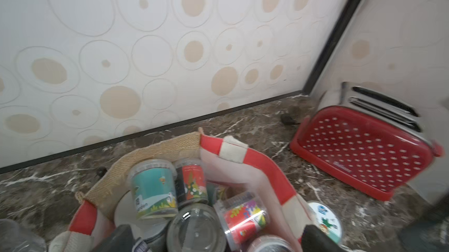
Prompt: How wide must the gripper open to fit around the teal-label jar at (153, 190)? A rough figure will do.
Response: about 6 centimetres

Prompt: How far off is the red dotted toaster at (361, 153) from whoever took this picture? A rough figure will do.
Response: about 43 centimetres

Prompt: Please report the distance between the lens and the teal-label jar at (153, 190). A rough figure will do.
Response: about 22 centimetres

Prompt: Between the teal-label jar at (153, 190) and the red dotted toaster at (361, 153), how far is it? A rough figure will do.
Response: about 48 centimetres

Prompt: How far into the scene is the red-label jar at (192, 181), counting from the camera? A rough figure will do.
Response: about 28 centimetres

